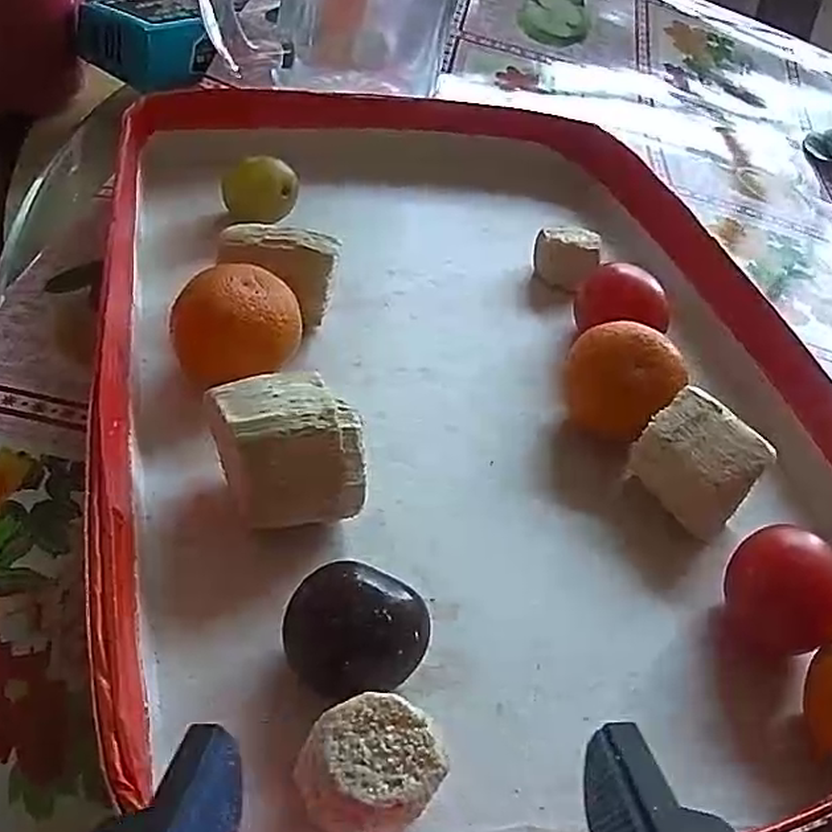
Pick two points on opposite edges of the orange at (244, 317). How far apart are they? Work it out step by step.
True size ≈ 3.4 cm
Edges: (171, 336), (298, 304)
Apparent size = √((298 − 171)² + (336 − 304)²) = 131 px
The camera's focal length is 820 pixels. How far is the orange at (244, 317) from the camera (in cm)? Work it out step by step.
Distance = focal length × true size ÷ apparent size = 820 × 3.4 ÷ 131 = 21.3 cm
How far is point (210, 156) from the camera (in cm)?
28.9
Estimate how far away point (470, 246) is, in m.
0.29
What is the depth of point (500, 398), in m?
0.23
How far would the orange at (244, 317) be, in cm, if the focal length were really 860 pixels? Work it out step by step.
Distance = focal length × true size ÷ apparent size = 860 × 3.4 ÷ 131 = 22.3 cm
